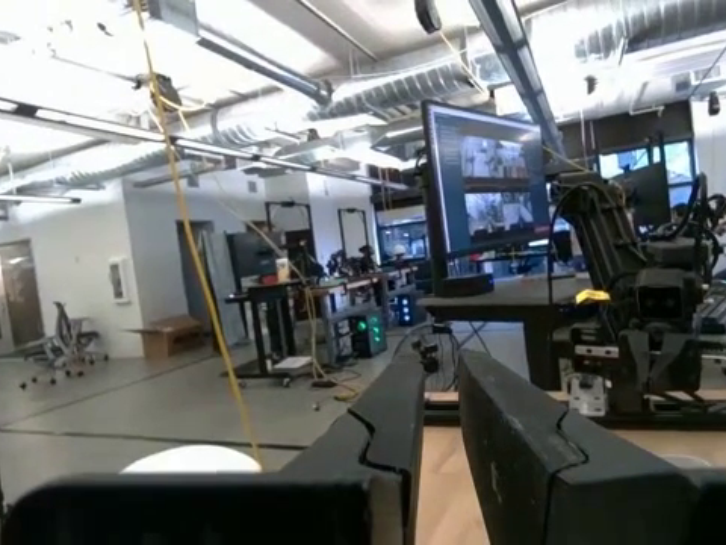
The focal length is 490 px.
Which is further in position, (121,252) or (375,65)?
(121,252)

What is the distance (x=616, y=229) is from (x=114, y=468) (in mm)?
3341

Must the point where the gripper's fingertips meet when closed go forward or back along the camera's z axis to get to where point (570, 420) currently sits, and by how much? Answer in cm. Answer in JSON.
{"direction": "back", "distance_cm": 4.0}

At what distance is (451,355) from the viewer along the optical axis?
359.1 centimetres

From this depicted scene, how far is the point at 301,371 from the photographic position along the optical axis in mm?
4791

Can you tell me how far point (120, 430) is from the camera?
381.1 cm

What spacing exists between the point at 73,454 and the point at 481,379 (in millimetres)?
4091

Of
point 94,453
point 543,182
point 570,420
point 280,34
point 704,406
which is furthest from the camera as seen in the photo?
point 280,34

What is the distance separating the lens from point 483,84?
442.9cm

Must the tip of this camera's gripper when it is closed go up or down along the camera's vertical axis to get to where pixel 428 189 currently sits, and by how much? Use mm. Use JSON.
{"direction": "up", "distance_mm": 240}

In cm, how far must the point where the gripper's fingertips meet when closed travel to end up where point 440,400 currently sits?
80.2

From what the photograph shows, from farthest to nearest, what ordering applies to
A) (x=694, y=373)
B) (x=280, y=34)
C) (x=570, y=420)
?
(x=280, y=34)
(x=694, y=373)
(x=570, y=420)

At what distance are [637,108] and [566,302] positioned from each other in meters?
5.088

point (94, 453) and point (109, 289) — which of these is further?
point (109, 289)

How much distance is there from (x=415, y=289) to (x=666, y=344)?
501.3 cm

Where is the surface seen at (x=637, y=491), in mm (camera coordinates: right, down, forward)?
(24, 19, 41)

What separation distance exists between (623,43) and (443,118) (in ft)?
11.688

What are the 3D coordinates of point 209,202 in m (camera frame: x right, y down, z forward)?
(-1.853, -0.852, 6.057)

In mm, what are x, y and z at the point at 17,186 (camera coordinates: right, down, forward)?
(-4093, -1013, 6002)

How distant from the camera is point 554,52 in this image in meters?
4.021

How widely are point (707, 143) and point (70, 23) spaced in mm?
5777

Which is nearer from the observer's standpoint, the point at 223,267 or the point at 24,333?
the point at 223,267

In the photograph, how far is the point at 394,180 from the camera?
580.0 centimetres

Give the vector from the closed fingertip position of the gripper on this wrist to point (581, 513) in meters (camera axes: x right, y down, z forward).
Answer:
(0.007, 0.005, -0.059)

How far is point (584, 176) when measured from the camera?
73.4 centimetres

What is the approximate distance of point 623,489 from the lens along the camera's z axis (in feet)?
0.141

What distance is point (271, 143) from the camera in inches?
224.13
